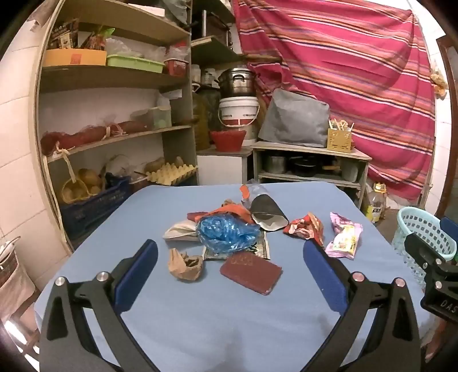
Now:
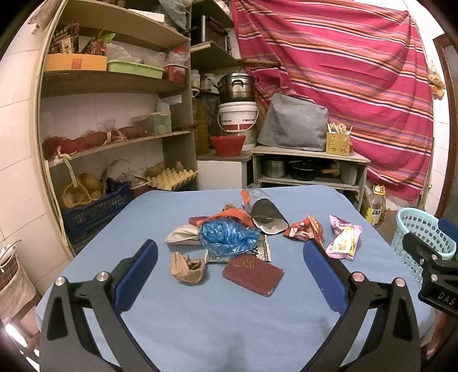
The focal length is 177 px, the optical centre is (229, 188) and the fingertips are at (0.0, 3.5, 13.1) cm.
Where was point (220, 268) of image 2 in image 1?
[218, 265]
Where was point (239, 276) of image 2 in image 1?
[237, 274]
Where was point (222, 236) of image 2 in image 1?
[220, 232]
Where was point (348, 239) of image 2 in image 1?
[349, 237]
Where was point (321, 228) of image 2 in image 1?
[322, 225]
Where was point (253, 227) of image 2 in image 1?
[252, 224]
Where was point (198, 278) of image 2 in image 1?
[195, 275]
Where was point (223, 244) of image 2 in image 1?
[221, 240]
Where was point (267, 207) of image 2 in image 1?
[266, 203]
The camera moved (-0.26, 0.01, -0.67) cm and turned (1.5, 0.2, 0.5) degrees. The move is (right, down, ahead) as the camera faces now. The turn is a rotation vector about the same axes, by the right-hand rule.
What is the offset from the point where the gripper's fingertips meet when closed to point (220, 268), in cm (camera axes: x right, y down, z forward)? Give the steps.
Match in image 1: (218, 265)
Lens distortion: small
Without the rotation = (218, 265) rotated by (-1.5, -0.2, -0.5) degrees = (218, 271)
Disparity in y = 271 - 268 = 3 px, too small to triangulate
Depth ≈ 28.1 cm
Right of the camera ≈ -1.5 cm
Down from the camera ≈ 13.8 cm
From the fingertips = (right, down, depth) - fingertips = (-1.5, 13.8, 28.1) - (0.0, 3.5, 13.1) = (-1.5, 10.3, 15.0) cm
Is that point where the fingertips would close? no
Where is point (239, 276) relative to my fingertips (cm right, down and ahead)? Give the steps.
Match in image 1: (237, 274)
Lens distortion: small
Without the rotation = (237, 274) rotated by (-1.5, -0.2, -0.5) degrees = (237, 280)
Disparity in y = 280 - 276 = 4 px, too small to triangulate
Depth ≈ 24.4 cm
Right of the camera ≈ 1.6 cm
Down from the camera ≈ 13.4 cm
From the fingertips = (right, down, depth) - fingertips = (1.6, 13.4, 24.4) - (0.0, 3.5, 13.1) = (1.6, 9.9, 11.3) cm
Is that point where the fingertips would close? no
